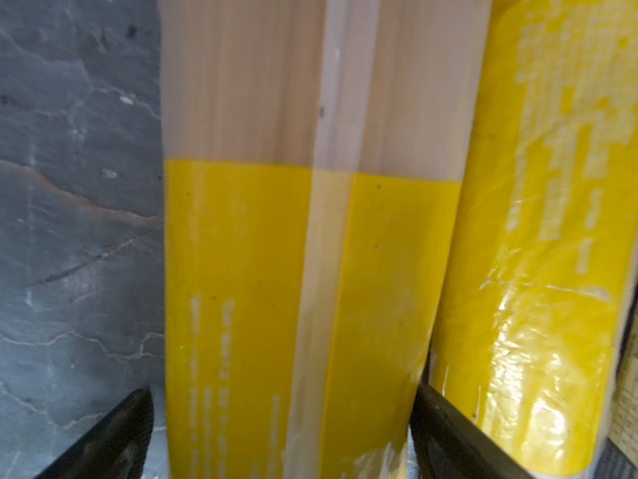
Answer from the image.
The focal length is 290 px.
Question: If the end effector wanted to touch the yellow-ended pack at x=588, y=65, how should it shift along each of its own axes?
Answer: 7.3 centimetres to the right, 9.3 centimetres up and 1.5 centimetres forward

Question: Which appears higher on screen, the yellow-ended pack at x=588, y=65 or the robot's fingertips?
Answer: the yellow-ended pack at x=588, y=65

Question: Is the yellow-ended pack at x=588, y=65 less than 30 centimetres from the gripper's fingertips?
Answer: yep

